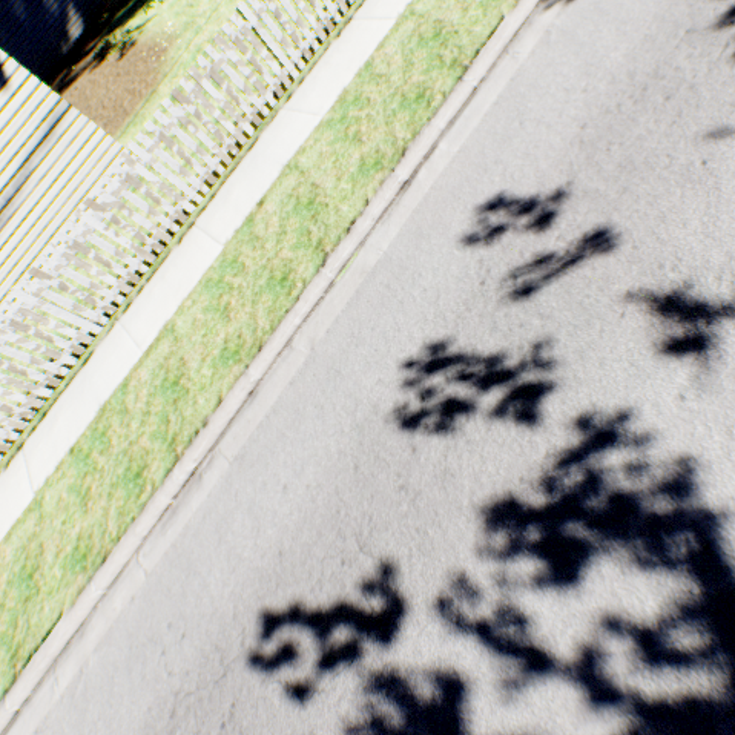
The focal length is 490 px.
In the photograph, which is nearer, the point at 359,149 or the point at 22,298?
the point at 359,149

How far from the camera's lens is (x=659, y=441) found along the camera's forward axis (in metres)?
3.04

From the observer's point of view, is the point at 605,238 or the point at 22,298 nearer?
the point at 605,238

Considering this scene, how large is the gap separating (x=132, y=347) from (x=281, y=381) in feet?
9.43

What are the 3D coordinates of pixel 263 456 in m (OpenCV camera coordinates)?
(-0.99, 0.83, 4.84)

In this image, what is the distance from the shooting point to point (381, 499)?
396 cm

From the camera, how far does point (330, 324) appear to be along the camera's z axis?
5038 millimetres

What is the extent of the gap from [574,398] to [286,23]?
701cm

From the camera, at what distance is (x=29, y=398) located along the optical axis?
7400mm

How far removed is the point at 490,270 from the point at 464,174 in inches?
50.6

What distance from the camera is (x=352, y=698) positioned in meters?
3.52

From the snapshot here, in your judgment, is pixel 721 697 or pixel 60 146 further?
pixel 60 146

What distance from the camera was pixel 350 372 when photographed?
183 inches

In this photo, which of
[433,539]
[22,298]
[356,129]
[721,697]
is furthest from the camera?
[22,298]

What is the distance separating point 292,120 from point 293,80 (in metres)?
1.15

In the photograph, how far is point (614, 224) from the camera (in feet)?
12.2

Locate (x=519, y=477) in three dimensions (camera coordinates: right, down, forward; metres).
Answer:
(1.05, 0.75, 3.43)

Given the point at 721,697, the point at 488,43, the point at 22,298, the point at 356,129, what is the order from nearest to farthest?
the point at 721,697, the point at 488,43, the point at 356,129, the point at 22,298

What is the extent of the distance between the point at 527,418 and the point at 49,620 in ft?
17.4

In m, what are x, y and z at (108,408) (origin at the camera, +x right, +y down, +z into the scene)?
(-3.31, 0.50, 6.47)

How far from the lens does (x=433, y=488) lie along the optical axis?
375 centimetres

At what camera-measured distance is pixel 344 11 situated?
24.4 ft

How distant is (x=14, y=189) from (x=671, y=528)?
10410 mm
